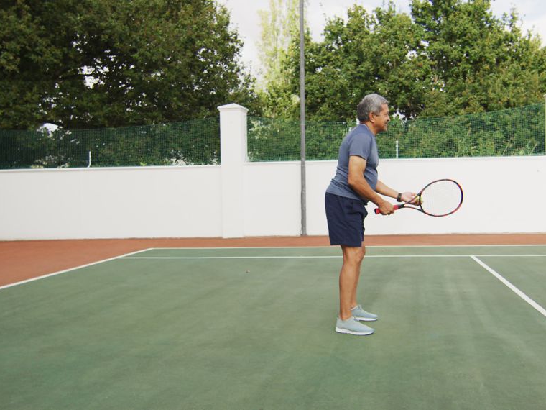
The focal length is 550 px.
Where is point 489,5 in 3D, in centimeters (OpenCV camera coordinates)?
(986, -908, 2446)

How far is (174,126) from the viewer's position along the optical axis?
40.4 ft

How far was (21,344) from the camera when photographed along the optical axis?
13.0 ft

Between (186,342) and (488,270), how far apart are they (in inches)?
164

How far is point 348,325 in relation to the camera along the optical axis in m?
3.91

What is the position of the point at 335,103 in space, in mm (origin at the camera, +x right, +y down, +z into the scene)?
(2642, -4309, 23271)

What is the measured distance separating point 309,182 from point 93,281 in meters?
6.04

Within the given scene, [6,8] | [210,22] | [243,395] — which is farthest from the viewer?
[210,22]

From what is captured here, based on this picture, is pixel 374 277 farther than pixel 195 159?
No

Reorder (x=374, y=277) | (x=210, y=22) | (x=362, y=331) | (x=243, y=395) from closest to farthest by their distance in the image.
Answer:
(x=243, y=395), (x=362, y=331), (x=374, y=277), (x=210, y=22)

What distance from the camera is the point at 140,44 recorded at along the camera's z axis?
1851 centimetres

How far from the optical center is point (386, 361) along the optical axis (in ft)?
10.8

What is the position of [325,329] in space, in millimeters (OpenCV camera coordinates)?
(394, 921, 4083)

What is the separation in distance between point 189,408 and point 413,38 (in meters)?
24.1

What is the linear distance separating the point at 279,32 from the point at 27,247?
27199 mm

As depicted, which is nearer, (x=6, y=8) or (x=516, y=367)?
(x=516, y=367)

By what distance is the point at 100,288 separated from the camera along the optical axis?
607cm

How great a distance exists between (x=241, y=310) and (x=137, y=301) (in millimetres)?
1133

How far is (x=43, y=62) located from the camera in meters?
17.0

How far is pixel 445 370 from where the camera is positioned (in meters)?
3.08

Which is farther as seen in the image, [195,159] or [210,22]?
[210,22]

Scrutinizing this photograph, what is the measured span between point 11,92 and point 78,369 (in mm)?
15540

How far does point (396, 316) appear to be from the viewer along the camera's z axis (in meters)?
4.40
